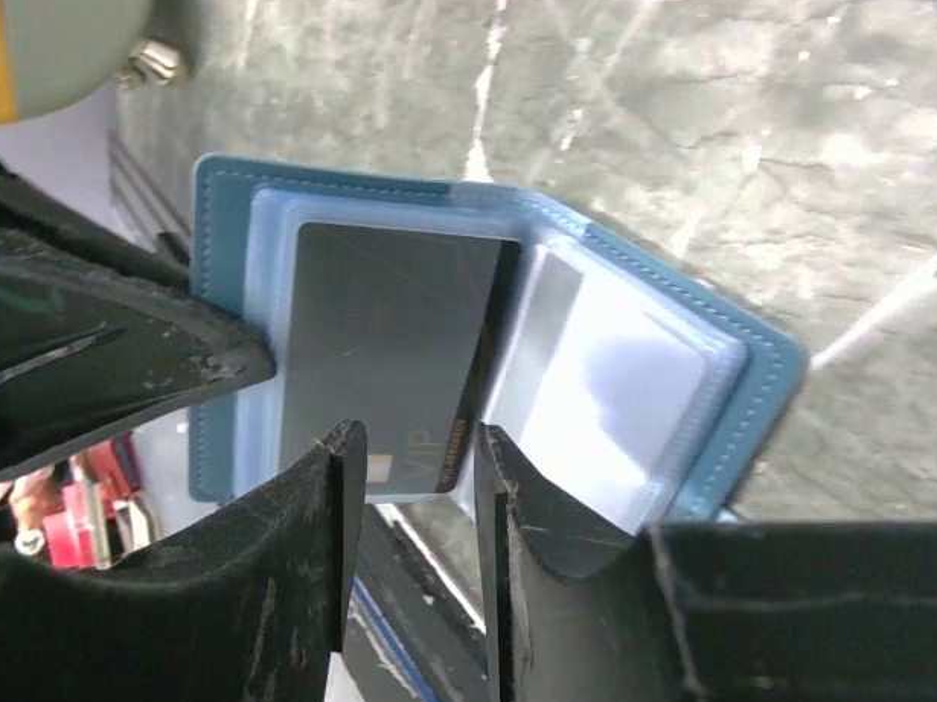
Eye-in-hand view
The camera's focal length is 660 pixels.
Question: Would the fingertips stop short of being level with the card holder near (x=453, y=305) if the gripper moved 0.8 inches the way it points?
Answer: Yes.

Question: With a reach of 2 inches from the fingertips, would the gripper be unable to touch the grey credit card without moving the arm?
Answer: No.

